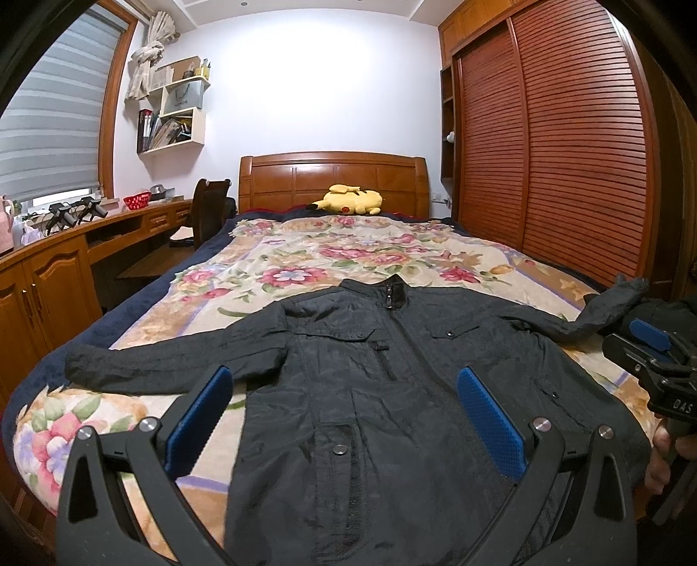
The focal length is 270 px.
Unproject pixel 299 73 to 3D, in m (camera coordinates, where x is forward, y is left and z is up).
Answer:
(1.625, 0.387, 1.754)

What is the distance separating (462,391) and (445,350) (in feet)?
1.205

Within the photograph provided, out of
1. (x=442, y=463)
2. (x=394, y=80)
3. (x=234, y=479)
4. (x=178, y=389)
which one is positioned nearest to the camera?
(x=234, y=479)

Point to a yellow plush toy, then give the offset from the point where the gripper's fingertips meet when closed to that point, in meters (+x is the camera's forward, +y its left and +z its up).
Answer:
(348, 201), offset (1.608, -0.011, 0.624)

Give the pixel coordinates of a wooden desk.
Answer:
[65, 257]

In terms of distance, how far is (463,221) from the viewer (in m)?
1.695

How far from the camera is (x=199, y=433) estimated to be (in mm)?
74

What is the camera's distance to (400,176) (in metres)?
1.951

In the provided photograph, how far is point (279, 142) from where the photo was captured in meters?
1.830

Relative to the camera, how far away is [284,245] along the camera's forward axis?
1193 mm

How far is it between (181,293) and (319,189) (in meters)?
1.463

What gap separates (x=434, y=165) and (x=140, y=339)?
7.530 feet

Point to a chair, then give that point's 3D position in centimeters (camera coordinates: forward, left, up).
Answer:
[208, 209], at (129.7, 76.5, 44.2)

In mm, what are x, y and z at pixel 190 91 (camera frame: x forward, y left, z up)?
(1374, 1215, 1531)

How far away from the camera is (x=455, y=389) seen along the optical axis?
0.328 metres

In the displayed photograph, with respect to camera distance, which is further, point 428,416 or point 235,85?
point 235,85

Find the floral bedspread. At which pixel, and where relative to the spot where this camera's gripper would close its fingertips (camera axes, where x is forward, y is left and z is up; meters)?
(304, 261), offset (0.827, 0.153, 0.134)

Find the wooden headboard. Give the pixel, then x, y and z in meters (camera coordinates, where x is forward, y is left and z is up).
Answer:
(330, 174), at (1.886, 0.123, 0.862)

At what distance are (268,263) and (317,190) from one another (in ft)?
3.771

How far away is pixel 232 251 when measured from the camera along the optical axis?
110.9 centimetres

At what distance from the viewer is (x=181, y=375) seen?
348mm

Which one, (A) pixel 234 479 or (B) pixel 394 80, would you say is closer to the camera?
(A) pixel 234 479

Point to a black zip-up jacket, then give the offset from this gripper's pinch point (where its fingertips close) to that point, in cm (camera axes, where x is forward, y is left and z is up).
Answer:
[348, 331], offset (36.8, -0.3, -4.4)
